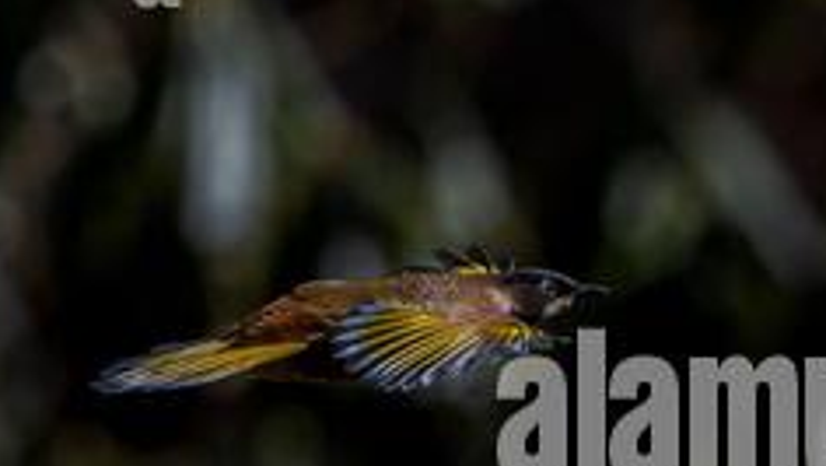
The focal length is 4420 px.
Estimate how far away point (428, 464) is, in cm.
230.3
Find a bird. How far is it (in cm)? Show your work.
Position in the image: (372, 331)
Edges: (92, 383), (607, 289)
Size in pixels = √((607 − 92)² + (383 − 289)²) = 524 px
Real size ≈ 25.0 cm
Depth = focal length × real size ÷ size in pixels = 4420 × 25.0 ÷ 524 = 210.9 cm
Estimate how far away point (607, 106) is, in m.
2.46
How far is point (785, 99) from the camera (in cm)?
245.9
